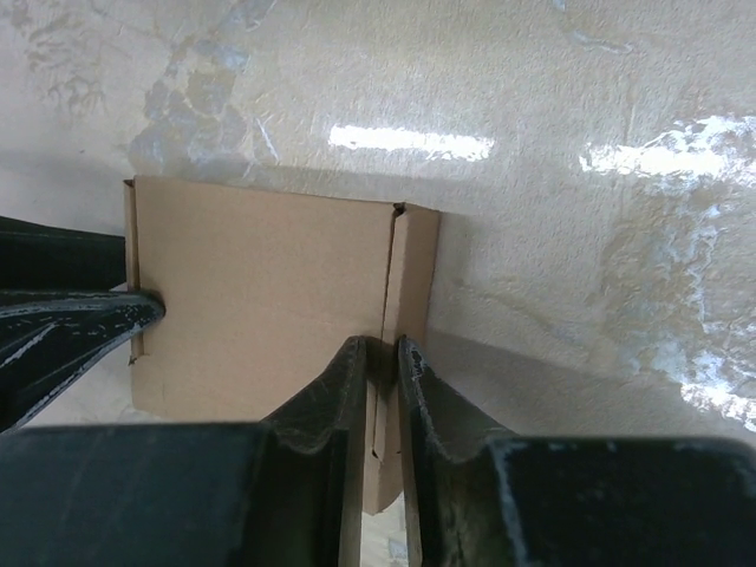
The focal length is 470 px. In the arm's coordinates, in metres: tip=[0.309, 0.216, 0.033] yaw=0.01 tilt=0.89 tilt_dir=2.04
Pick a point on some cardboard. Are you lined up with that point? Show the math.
Cardboard: pixel (266, 278)
Going straight down, the gripper lands at: (383, 346)
Error right in the picture: about -0.043 m
Error up in the picture: about 0.020 m
Picture right, in the arm's axes = (cos(yaw), sin(yaw)) = (cos(0.01), sin(0.01)) = (1.000, 0.010)
Picture up, in the arm's axes = (-sin(yaw), cos(yaw)) = (-0.010, 1.000)
Move = error right * picture right + error up * picture up = -0.043 * (1.000, 0.010) + 0.020 * (-0.010, 1.000) = (-0.043, 0.020) m
Target = tip + move = (0.309, 0.216) + (-0.043, 0.020) = (0.266, 0.236) m
Length of the move = sqrt((-0.043)^2 + 0.020^2) = 0.047 m
Lined up (within 0.02 m)? 0.047 >= 0.02, so no
